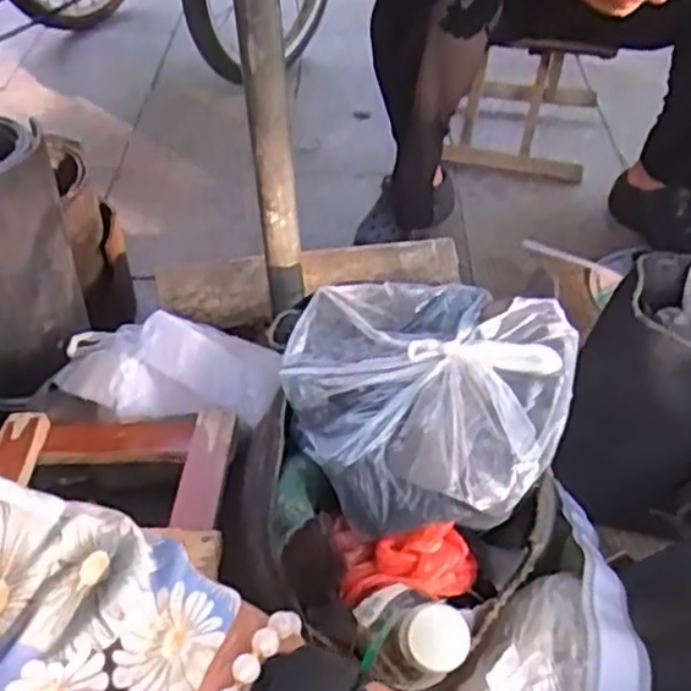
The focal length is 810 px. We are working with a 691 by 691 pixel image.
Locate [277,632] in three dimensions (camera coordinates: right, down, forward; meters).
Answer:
(-0.021, 0.087, 0.246)

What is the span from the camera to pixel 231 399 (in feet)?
2.544

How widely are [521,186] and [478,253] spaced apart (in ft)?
0.609

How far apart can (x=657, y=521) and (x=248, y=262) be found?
0.524 metres

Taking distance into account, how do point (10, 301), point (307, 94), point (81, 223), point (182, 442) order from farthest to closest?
point (307, 94) > point (81, 223) > point (10, 301) > point (182, 442)

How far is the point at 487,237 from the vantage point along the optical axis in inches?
47.65

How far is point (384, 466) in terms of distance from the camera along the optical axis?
597 mm

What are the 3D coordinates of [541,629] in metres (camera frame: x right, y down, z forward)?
(0.142, 0.206, 0.588)

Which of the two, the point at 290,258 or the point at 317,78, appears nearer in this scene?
the point at 290,258

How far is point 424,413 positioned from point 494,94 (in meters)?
0.982

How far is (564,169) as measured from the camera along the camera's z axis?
4.309ft

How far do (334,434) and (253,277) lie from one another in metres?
0.361

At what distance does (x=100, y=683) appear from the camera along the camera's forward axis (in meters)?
0.236

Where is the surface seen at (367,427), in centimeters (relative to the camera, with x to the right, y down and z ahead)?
(1.7, 6.3, 62.3)

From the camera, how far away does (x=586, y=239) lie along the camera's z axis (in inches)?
47.65

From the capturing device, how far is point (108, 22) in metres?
2.046

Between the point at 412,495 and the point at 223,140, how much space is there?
1017 mm

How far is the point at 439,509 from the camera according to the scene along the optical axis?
0.585 metres

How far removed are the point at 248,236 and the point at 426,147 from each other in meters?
0.405

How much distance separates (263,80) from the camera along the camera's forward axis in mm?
732

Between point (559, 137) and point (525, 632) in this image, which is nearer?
point (525, 632)

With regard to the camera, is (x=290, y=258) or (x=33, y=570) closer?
(x=33, y=570)

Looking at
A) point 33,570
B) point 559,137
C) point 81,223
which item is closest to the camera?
point 33,570
